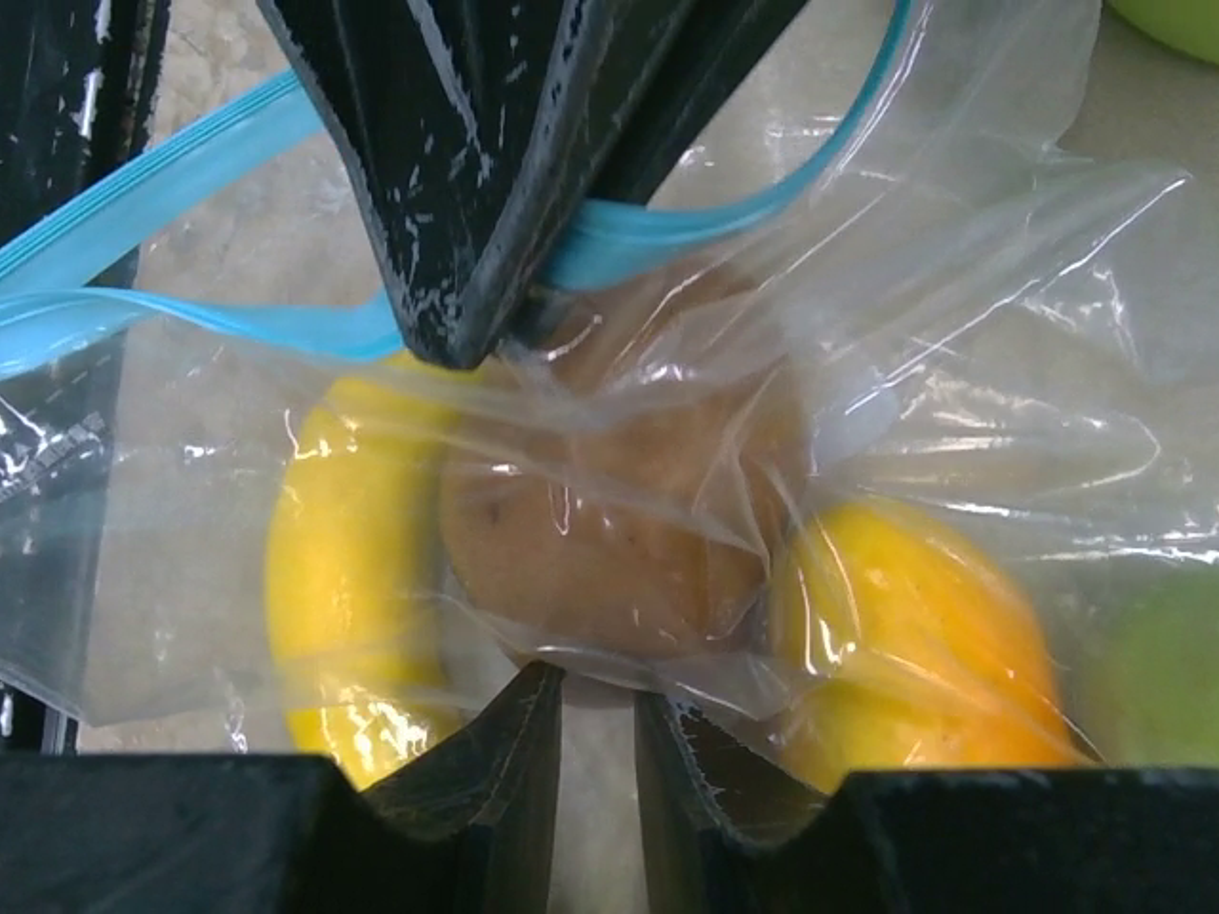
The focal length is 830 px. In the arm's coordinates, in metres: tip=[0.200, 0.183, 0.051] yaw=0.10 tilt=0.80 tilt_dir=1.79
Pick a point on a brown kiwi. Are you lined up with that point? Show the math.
Brown kiwi: at (587, 551)
Where the gripper would land, going straight down: (595, 665)
Offset right in the image ≈ -0.001 m
Offset up in the image ≈ 0.021 m
Image right, in the arm's axes = (cos(yaw), sin(yaw)) = (cos(0.10), sin(0.10)) = (0.995, 0.100)
Image up, in the arm's axes = (-sin(yaw), cos(yaw)) = (-0.100, 0.995)
Move = offset right · image right + offset up · image up = -0.001 · (0.995, 0.100) + 0.021 · (-0.100, 0.995) = (-0.003, 0.021) m
Goal = tip + move = (0.200, 0.183) + (-0.003, 0.021) = (0.197, 0.204) m
Distance to move = √((-0.003)² + 0.021²) = 0.021 m
Lined up (within 0.02 m)? 0.021 ≥ 0.02, so no
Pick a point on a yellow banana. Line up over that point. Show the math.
Yellow banana: at (351, 551)
Where the gripper would land, going straight down: (595, 665)
Offset right in the image ≈ -0.048 m
Offset up in the image ≈ 0.021 m
Image right, in the arm's axes = (cos(yaw), sin(yaw)) = (cos(0.10), sin(0.10)) = (0.995, 0.100)
Image up, in the arm's axes = (-sin(yaw), cos(yaw)) = (-0.100, 0.995)
Move = offset right · image right + offset up · image up = -0.048 · (0.995, 0.100) + 0.021 · (-0.100, 0.995) = (-0.050, 0.016) m
Goal = tip + move = (0.200, 0.183) + (-0.050, 0.016) = (0.150, 0.199) m
Distance to move = √((-0.050)² + 0.016²) = 0.052 m
Lined up already (within 0.02 m)? 0.052 ≥ 0.02, so no
